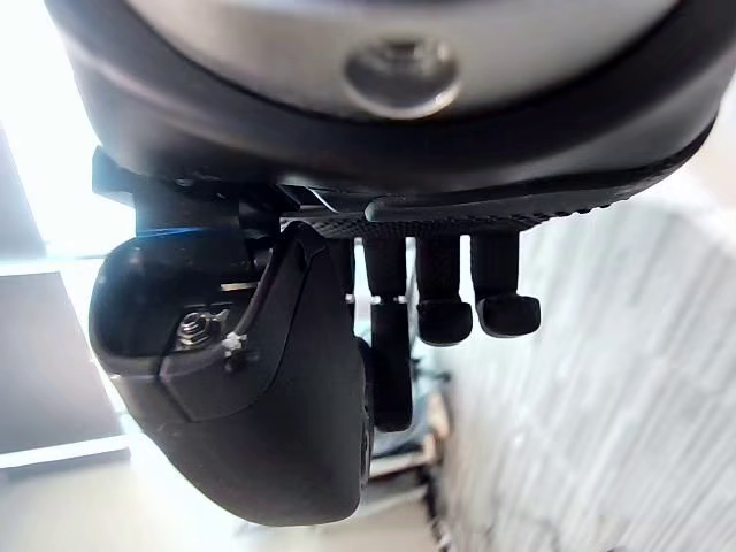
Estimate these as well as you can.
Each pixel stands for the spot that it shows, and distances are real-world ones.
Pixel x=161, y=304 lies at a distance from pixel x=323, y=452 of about 4.1 centimetres.
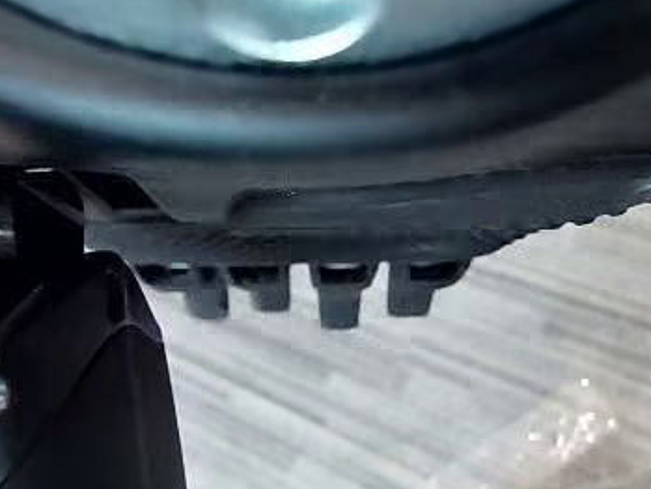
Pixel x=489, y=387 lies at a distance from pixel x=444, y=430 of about 6.5 centimetres.
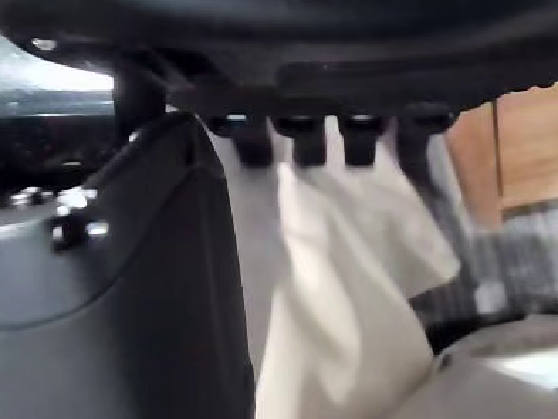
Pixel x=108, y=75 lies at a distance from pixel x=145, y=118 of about 0.8 centimetres.
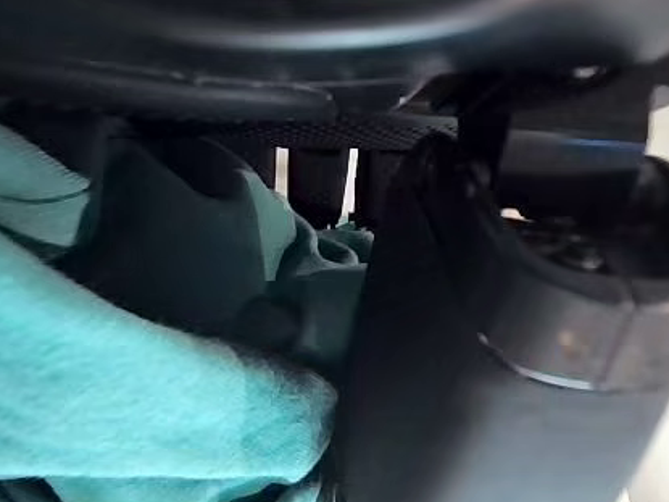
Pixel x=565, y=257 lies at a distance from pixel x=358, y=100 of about 3.0 centimetres.
